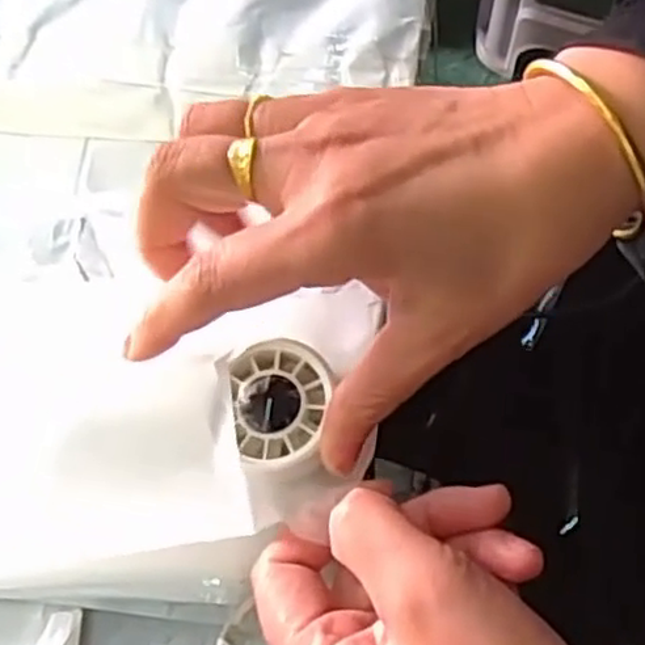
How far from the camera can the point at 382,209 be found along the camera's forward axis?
0.788 feet

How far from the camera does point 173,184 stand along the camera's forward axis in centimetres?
26.7

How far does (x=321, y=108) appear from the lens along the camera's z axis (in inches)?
10.59

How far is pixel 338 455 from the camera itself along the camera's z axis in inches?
11.61

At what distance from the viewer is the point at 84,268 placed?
1.202 feet

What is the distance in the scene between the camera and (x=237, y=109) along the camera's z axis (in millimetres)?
276

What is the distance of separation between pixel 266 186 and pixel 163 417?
0.094m

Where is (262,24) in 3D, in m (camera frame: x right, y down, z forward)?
(-0.026, -0.136, 0.391)

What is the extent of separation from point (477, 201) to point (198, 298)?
0.288ft

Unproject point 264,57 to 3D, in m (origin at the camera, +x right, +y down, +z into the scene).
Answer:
(-0.026, -0.120, 0.388)

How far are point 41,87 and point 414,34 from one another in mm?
168

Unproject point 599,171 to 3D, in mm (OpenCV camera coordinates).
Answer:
(81, -45, 244)

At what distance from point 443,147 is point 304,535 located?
0.137m

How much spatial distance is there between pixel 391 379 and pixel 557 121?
3.79 inches

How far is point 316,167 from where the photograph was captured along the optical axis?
0.830 feet

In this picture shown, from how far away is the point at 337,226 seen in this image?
241 mm

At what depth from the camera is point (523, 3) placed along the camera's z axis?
1.062 meters
